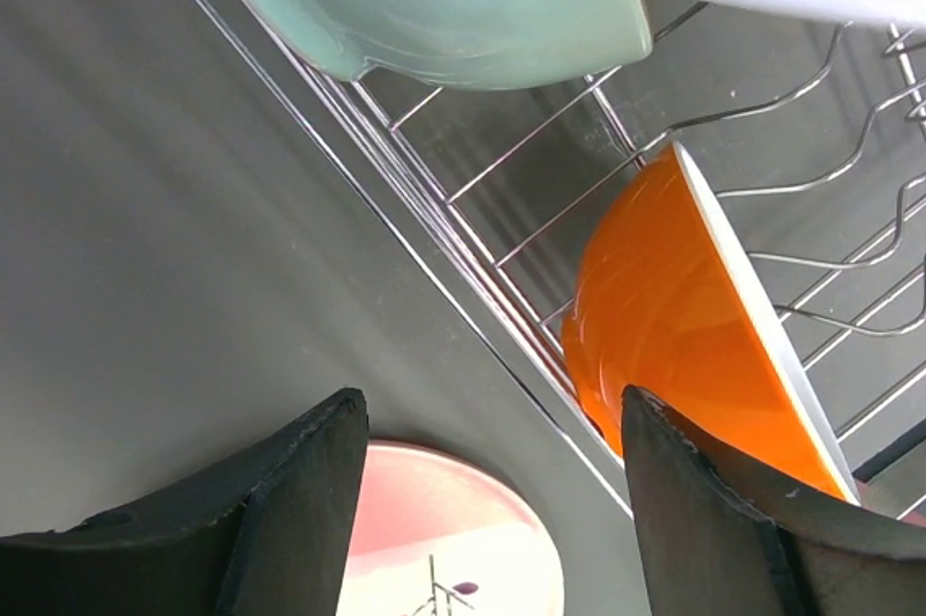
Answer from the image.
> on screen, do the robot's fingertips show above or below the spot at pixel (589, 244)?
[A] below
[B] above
[A]
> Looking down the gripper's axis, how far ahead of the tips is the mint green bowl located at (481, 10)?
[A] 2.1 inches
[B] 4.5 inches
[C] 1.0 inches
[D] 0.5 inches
[C]
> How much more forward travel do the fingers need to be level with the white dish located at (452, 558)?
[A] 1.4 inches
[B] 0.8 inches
[B]
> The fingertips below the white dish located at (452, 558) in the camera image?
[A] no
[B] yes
[A]
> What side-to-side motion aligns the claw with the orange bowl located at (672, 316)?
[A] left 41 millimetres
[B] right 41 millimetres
[B]
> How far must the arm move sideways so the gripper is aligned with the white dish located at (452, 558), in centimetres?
Left 1.7 centimetres
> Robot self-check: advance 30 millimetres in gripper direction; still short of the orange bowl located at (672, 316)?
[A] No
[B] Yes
[A]
